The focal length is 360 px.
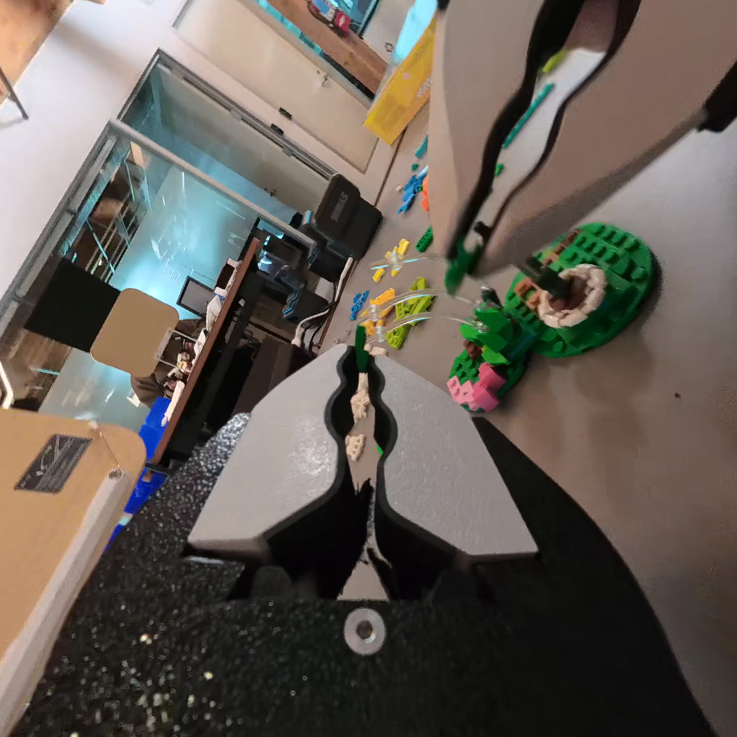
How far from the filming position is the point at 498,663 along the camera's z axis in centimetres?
4.5

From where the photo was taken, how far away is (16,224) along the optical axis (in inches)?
118.94

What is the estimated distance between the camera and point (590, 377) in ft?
0.502

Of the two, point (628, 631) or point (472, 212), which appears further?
point (472, 212)

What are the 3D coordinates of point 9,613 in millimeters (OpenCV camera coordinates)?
(-288, 197, 270)

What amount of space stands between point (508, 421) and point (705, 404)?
0.076 m

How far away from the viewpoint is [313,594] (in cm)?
20.1

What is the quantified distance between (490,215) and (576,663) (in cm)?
27.7

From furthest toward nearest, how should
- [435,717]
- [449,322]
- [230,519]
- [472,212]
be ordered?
[449,322] → [472,212] → [230,519] → [435,717]

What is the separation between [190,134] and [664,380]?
5659 mm

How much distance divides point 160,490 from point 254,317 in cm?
453.0

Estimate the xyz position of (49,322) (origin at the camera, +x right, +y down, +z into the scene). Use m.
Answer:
(-1.150, -0.163, 1.265)

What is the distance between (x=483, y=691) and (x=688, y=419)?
120 mm

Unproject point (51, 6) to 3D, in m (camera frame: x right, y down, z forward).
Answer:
(-2.771, -3.147, 3.200)

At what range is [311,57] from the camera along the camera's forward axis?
4488 millimetres

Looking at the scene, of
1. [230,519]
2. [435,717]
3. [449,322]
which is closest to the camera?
[435,717]

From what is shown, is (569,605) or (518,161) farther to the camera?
(518,161)

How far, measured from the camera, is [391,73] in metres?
0.590

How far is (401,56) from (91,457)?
70.4 centimetres

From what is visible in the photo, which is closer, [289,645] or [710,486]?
[289,645]

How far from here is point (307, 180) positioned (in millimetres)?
4664

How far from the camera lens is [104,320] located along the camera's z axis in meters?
1.423

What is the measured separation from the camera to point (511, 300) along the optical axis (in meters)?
0.204
